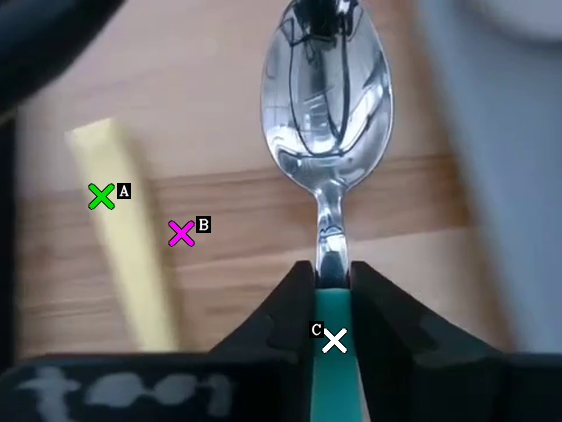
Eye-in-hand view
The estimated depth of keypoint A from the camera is 15.0 cm.
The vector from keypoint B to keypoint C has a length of 8.3 cm.
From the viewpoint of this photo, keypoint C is 9.2 cm away.
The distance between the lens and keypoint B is 15.2 cm.
